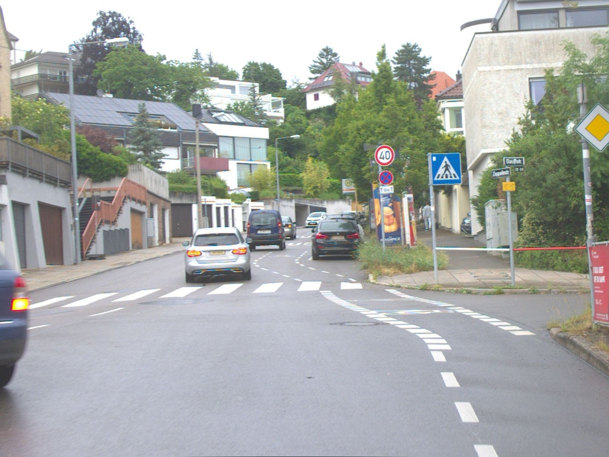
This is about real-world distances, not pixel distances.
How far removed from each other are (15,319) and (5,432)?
1143 millimetres

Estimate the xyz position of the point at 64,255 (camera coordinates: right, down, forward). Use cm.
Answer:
(-912, 101, 4946)

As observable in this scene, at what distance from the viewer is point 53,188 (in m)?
47.5

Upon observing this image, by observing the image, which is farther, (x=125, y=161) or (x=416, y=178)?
(x=125, y=161)

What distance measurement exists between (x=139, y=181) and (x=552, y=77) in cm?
2492

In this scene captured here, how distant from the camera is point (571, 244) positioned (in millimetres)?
34619

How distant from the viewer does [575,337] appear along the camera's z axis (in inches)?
588

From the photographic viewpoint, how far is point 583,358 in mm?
13932

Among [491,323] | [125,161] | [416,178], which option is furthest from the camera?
[125,161]

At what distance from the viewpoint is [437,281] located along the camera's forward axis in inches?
1209

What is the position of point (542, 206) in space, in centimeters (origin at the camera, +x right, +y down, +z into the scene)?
(631, -59, 3458)

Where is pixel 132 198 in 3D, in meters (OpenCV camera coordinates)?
(-8.17, -1.42, 61.79)

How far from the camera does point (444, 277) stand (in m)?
32.6

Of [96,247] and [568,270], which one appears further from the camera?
[96,247]

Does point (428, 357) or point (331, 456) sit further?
point (428, 357)

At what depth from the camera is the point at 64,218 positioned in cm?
4983

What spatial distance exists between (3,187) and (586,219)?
1822 cm

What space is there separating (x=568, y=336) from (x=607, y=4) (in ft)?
112

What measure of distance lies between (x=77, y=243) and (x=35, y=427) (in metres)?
42.5

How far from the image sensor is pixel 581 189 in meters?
33.7

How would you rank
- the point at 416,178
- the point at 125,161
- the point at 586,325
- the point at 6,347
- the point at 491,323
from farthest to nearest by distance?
the point at 125,161, the point at 416,178, the point at 491,323, the point at 586,325, the point at 6,347

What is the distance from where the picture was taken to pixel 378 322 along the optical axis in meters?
18.5

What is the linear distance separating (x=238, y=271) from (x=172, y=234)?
40.0m
